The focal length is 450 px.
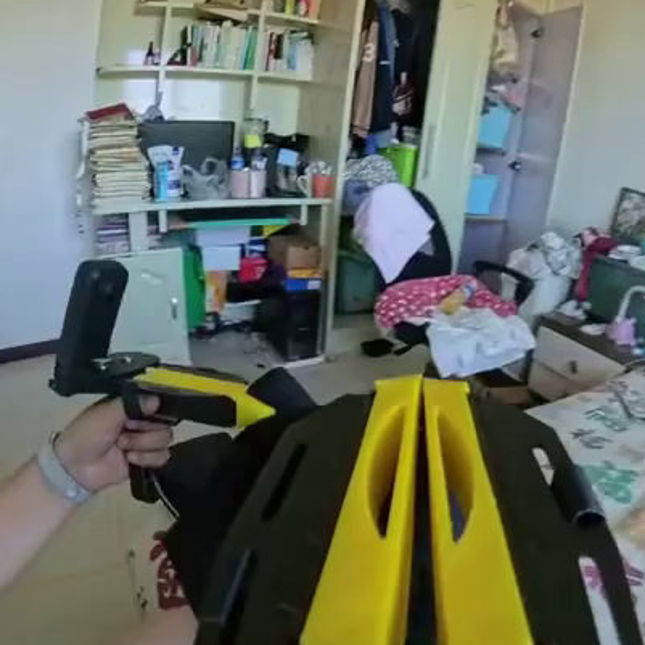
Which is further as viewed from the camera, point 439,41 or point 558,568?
point 439,41

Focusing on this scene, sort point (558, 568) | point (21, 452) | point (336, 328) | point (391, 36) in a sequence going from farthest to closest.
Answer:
1. point (336, 328)
2. point (391, 36)
3. point (21, 452)
4. point (558, 568)

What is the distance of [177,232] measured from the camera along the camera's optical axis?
230.4 centimetres

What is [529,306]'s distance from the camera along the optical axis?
81.24 inches

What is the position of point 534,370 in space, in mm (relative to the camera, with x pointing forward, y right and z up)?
(2000, 1013, -215)

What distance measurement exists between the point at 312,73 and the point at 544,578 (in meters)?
2.738

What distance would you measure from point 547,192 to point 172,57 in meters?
2.260

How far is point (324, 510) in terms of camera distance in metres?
0.078

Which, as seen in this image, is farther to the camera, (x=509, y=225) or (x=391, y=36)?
(x=509, y=225)

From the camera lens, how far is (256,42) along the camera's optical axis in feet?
7.288

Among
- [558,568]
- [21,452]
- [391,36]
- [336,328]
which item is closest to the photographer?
[558,568]

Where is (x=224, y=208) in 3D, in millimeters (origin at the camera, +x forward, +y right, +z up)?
(2271, -501, 571)

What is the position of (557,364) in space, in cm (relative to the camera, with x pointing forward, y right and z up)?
(187.4, 106.7, -17.1)

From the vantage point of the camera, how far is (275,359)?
2.519 meters

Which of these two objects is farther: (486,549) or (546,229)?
(546,229)

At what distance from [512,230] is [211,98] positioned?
6.569ft

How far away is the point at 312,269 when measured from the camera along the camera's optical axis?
94.92 inches

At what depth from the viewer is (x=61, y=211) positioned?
7.170 feet

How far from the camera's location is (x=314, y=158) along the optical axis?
240.1cm

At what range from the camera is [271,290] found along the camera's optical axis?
2587 mm

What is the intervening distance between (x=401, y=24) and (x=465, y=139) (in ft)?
2.441

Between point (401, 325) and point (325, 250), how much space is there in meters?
0.927

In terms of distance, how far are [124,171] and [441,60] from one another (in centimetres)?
166.5
